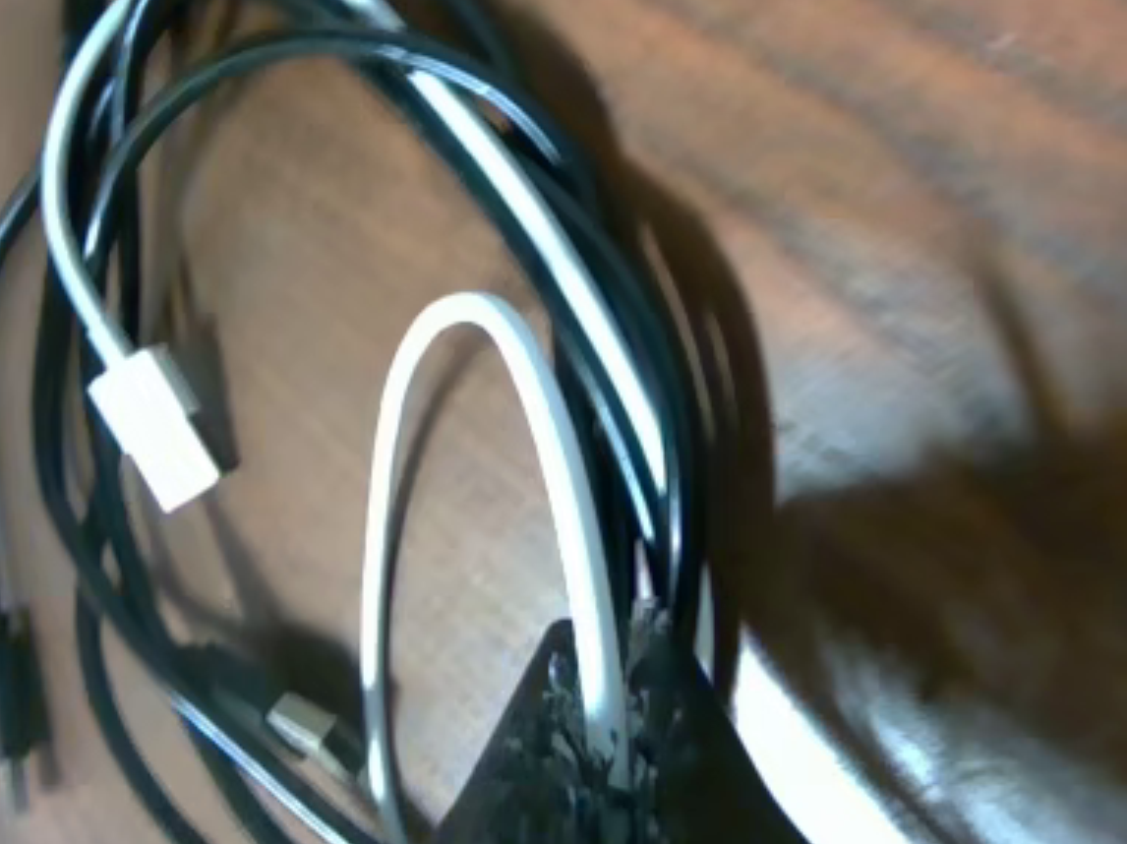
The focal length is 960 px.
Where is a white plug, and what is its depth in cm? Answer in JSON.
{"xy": [140, 391], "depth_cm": 16.1}
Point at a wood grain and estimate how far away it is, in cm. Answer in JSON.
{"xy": [1072, 107], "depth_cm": 8.7}
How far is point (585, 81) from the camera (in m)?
0.12
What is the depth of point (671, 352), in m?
0.11
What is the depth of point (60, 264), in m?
0.16
